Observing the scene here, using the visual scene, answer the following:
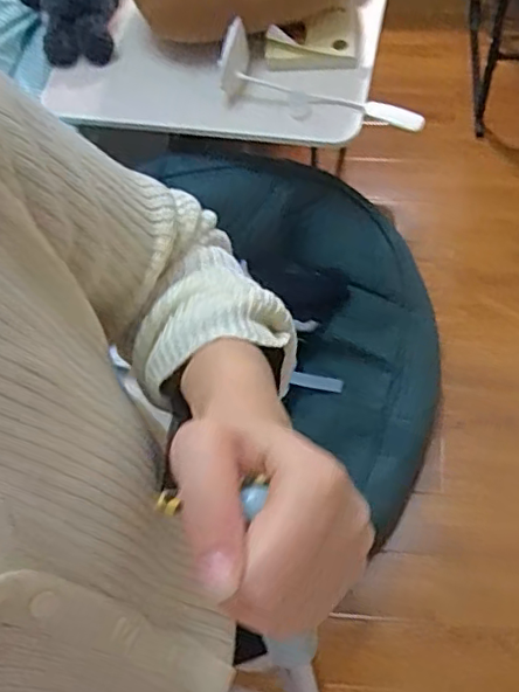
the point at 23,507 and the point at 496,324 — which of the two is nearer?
the point at 23,507

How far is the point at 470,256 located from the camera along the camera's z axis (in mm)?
1655

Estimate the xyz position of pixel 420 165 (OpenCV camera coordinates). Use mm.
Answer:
(449, -491, 1803)

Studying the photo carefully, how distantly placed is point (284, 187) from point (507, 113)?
0.839 meters

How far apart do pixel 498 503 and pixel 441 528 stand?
13.9 cm

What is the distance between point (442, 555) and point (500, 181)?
1.037 metres

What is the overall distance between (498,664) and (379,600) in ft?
0.847

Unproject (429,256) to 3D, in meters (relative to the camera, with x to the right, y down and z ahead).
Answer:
(0.439, -0.225, 1.653)

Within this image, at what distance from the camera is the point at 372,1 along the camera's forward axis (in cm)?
132.6

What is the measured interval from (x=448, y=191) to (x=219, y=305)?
5.125ft

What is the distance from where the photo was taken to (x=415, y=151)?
183.5 cm

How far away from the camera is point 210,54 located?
131.8 centimetres

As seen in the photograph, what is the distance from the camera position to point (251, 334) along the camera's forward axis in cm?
35.5

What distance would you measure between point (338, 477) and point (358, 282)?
117.6 cm

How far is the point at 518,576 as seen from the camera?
1245 millimetres

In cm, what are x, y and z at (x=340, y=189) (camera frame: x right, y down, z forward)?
(17.6, -31.9, 138.0)

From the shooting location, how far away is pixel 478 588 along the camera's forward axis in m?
1.249

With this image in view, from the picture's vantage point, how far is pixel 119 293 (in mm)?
389

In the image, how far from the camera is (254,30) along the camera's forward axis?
4.237 ft
